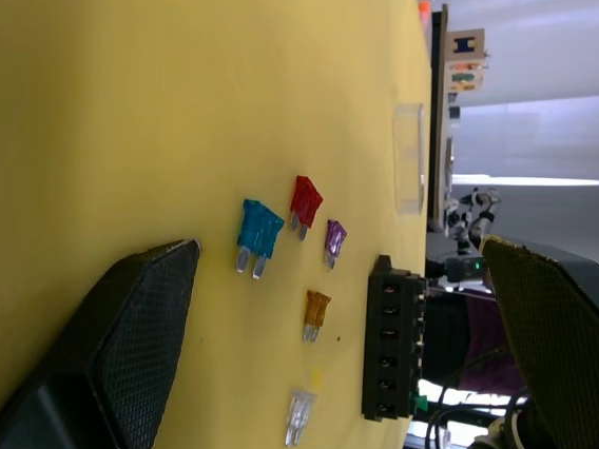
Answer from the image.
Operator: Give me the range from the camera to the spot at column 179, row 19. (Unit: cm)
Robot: about 9.4 centimeters
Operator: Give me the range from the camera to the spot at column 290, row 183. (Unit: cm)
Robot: about 15.6 centimeters
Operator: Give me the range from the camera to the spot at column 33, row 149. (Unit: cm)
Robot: about 6.5 centimeters
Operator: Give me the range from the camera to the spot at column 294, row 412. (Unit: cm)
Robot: about 16.3 centimeters
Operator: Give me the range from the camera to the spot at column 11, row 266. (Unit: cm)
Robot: about 6.2 centimeters
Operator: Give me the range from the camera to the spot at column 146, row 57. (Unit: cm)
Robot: about 8.5 centimeters
